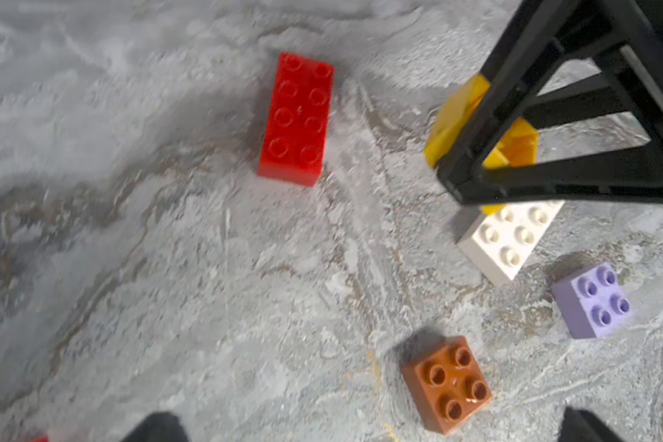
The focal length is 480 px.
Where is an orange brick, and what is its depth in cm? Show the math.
Pixel: (444, 377)
Opposite edges: (415, 403), (481, 371)
Span in pixels = sqrt((481 - 415)^2 + (403 - 371)^2) = 73 px
Real span ≈ 3.5 cm
Distance = focal length * real span / span in pixels = 480 * 3.5 / 73 = 23.0 cm
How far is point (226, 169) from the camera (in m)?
0.249
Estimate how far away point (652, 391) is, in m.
0.289
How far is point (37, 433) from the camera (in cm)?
19.1
